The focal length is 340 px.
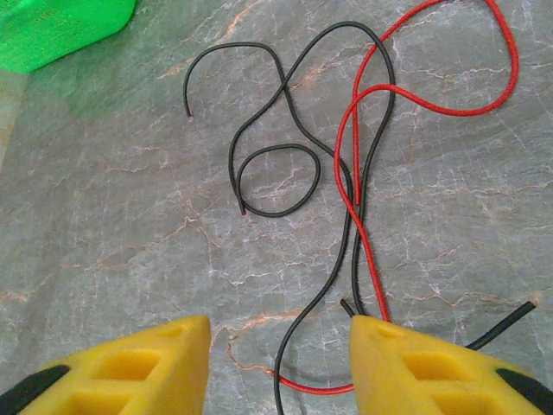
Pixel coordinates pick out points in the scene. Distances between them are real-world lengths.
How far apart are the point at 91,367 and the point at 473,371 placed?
0.072 metres

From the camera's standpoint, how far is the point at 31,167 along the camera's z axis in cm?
47.0

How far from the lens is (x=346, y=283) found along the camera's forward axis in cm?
20.3

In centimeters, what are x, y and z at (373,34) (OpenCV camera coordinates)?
(6.2, -11.3, 22.2)

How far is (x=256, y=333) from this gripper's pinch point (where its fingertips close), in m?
0.144

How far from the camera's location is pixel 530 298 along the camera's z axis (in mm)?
156

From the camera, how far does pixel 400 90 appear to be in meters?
0.196

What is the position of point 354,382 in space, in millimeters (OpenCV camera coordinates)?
(20, 47, 88)

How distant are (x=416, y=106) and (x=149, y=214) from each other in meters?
0.240

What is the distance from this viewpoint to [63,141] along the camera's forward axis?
1.431 ft

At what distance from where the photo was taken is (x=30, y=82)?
0.540m

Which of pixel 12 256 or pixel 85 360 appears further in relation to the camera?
pixel 12 256

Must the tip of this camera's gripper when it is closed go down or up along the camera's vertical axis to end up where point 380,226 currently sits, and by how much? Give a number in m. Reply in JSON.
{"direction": "up", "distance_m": 0.022}

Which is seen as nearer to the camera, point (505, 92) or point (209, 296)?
point (505, 92)

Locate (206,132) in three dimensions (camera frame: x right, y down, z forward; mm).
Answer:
(-64, -63, 296)

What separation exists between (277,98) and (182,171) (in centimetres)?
10.7

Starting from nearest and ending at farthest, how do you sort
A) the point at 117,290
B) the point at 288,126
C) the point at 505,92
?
the point at 505,92 < the point at 288,126 < the point at 117,290

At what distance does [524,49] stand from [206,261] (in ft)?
0.795

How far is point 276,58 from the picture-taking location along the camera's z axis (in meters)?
0.269

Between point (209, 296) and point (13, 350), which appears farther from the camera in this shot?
point (13, 350)

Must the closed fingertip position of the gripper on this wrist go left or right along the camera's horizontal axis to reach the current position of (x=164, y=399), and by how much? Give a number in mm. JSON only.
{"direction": "left", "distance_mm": 21}

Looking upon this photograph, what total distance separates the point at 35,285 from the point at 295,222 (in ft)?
1.150

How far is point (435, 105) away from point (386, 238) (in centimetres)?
8.3

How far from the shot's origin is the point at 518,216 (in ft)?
0.541

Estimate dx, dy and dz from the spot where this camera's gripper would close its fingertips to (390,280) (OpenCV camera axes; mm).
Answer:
(62, 8, 97)

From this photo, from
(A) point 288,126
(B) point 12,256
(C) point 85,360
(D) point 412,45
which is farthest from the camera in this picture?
(B) point 12,256

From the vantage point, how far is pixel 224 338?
240mm
